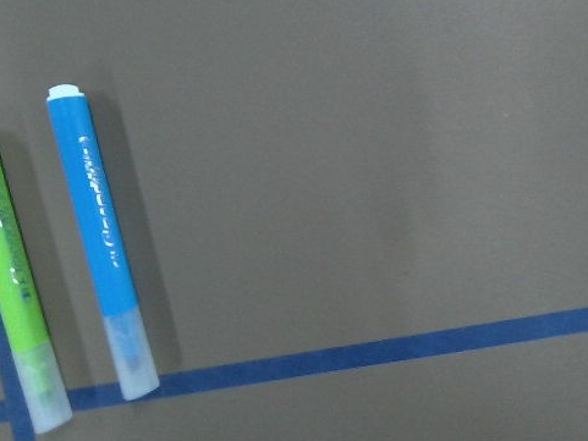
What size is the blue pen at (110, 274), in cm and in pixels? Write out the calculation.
Physical size ≈ 12.9 cm
Endpoints: (62, 84), (141, 395)
Size in the image = √((141 − 62)² + (395 − 84)²) = 321 px
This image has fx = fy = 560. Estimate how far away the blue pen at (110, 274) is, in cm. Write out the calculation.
Distance from the camera = focal length × physical size ÷ size in the image = 560 × 12.9 ÷ 321 = 22.5 cm
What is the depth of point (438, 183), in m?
0.230
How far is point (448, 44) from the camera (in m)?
0.229
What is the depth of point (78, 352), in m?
0.237
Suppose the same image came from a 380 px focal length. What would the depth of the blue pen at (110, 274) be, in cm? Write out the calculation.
Distance from the camera = focal length × physical size ÷ size in the image = 380 × 12.9 ÷ 321 = 15.3 cm
